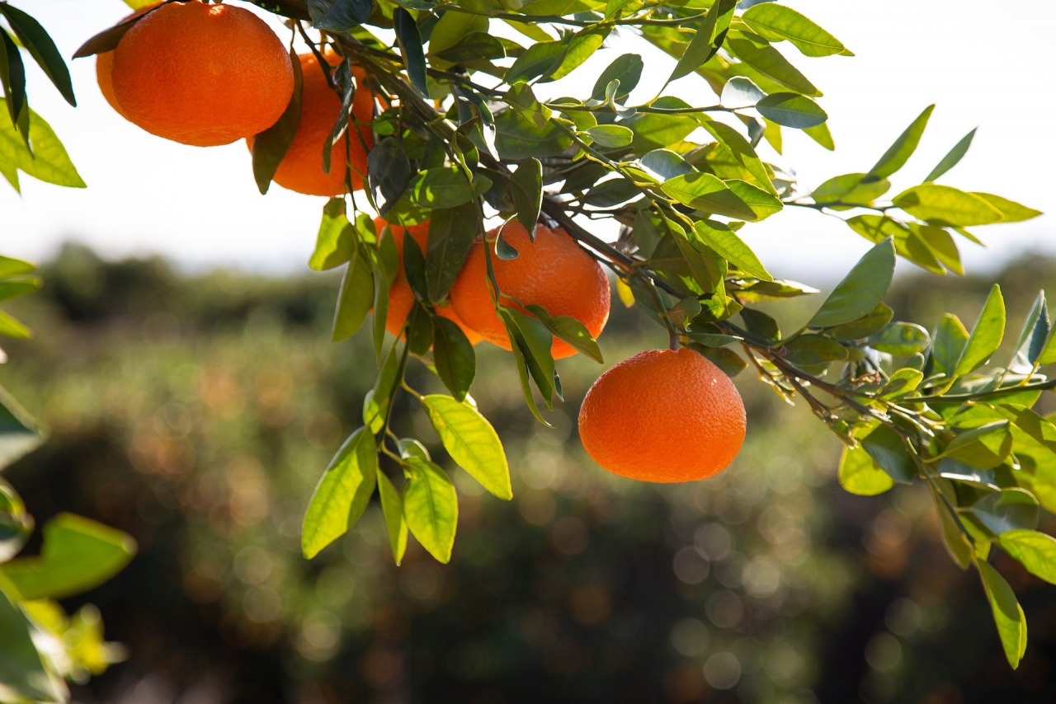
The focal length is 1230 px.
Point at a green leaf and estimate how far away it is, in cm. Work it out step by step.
Position in the image: (277, 135)
Opposite edges: (257, 189), (300, 63)
Size in the image = √((300 - 257)² + (189 - 63)²) = 133 px
Real size ≈ 5.6 cm
Distance = focal length × real size / size in the image = 1230 × 5.6 / 133 = 51.8 cm
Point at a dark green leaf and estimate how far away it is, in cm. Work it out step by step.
Position in the image: (341, 493)
Opposite edges: (308, 557), (370, 434)
Size in the image = √((370 - 308)² + (557 - 434)²) = 138 px
Real size ≈ 5.8 cm
Distance = focal length × real size / size in the image = 1230 × 5.8 / 138 = 51.7 cm
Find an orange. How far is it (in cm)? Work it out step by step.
Position in the image: (662, 417)
Opposite edges: (580, 419), (742, 415)
Size in the image = √((742 - 580)² + (419 - 415)²) = 162 px
Real size ≈ 6.5 cm
Distance = focal length × real size / size in the image = 1230 × 6.5 / 162 = 49.4 cm
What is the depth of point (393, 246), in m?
0.51
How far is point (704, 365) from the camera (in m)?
0.49
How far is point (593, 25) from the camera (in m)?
0.45
